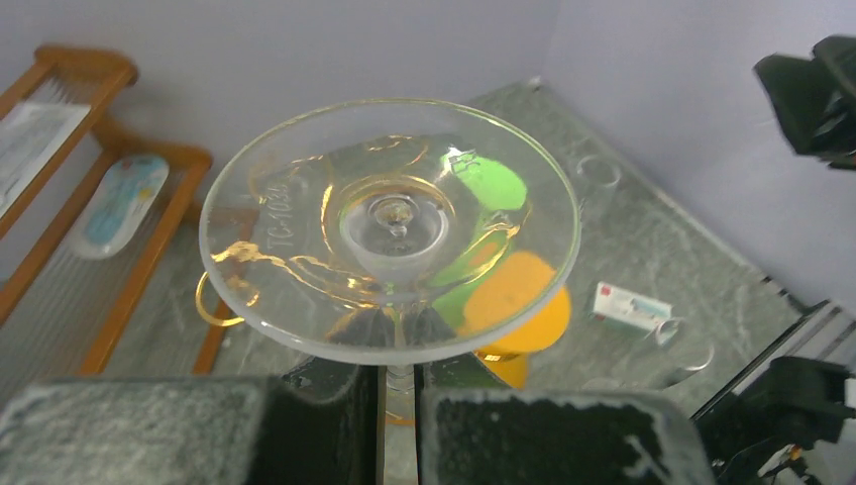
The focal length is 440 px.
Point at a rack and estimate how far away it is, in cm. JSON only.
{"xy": [70, 297], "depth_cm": 47.9}
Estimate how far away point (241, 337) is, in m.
0.618
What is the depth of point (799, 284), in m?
0.727
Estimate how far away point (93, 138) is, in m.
0.579
